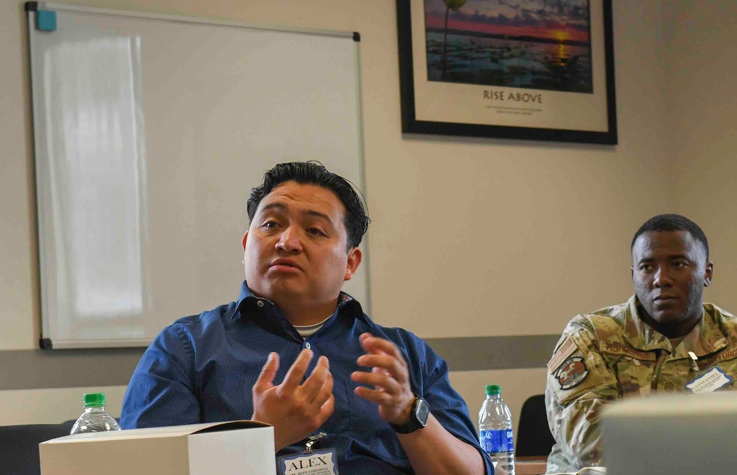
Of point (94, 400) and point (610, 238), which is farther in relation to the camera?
point (610, 238)

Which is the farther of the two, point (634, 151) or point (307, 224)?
point (634, 151)

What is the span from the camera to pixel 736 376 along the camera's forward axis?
12.3 feet

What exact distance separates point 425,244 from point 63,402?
1547mm

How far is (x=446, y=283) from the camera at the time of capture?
549 centimetres

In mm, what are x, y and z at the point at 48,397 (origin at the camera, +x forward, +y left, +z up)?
(4579, 1011, -509)

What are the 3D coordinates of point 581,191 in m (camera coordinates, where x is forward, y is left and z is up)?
(5.88, -0.89, 0.19)

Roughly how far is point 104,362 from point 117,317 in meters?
0.15

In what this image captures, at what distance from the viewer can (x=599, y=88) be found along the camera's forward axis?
233 inches

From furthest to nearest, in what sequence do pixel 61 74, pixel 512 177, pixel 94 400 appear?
pixel 512 177 → pixel 61 74 → pixel 94 400

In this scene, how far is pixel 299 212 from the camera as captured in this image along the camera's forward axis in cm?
256

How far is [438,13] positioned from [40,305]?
1.94 meters

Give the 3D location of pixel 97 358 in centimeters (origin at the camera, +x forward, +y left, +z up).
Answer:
(469, 88, -39)

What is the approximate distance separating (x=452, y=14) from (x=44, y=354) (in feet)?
6.81

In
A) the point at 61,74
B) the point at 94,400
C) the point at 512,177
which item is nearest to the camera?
the point at 94,400

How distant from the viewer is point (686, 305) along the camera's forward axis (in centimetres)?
383

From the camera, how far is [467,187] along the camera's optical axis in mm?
5578

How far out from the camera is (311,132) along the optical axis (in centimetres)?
518

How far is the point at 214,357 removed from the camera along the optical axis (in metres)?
2.44

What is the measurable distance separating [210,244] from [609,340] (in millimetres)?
1604

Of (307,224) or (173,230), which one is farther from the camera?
(173,230)

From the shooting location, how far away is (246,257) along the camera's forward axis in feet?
8.63

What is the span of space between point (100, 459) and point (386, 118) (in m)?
3.78
